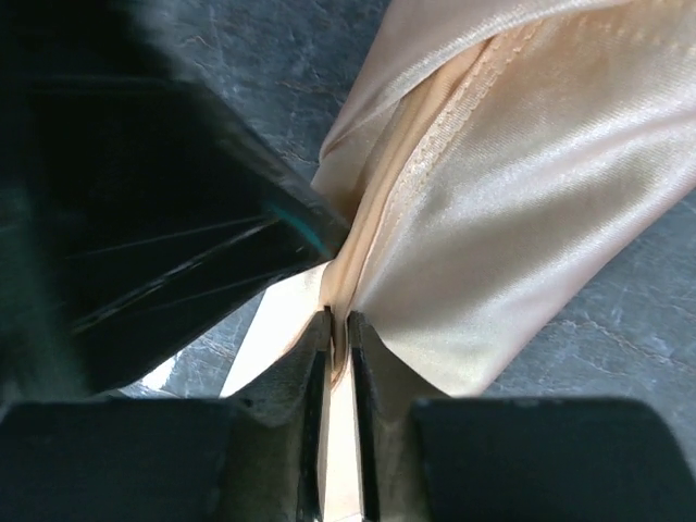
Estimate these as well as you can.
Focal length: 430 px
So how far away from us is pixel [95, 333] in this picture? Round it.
Looks like 8 cm.
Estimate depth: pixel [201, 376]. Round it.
Roughly 19 cm.
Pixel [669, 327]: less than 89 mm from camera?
no
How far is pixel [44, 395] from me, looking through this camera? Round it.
That's 7 cm.
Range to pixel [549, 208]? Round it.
The depth is 13 cm.
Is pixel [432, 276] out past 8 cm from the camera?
yes
